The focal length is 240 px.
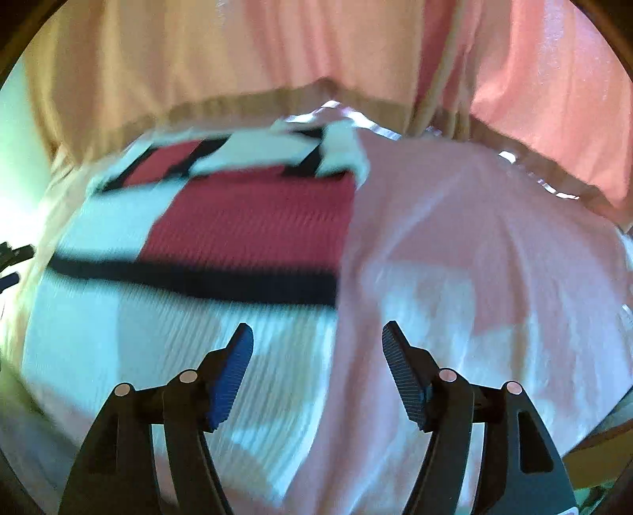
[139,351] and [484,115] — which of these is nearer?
[139,351]

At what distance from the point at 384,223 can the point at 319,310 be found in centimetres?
13.0

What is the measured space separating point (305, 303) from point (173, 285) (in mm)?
124

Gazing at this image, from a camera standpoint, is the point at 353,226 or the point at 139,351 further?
the point at 353,226

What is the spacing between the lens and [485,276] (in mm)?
222

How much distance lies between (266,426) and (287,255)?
0.14 meters

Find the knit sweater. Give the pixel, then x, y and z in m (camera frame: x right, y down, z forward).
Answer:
[221, 237], at (-0.095, -0.028, 0.236)

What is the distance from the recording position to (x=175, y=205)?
271 mm

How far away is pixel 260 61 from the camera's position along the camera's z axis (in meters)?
0.34

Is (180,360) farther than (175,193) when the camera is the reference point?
No

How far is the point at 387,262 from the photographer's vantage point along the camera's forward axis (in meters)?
0.23

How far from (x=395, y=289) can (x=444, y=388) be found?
0.15 m

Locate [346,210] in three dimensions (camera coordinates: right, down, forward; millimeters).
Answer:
(33, -59, 259)

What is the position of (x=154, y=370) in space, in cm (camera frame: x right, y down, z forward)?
(-12.7, 8.2, 14.9)

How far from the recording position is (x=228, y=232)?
24.0cm

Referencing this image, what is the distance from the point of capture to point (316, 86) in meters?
0.41

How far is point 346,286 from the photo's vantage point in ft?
0.70

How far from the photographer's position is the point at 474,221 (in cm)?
27.4
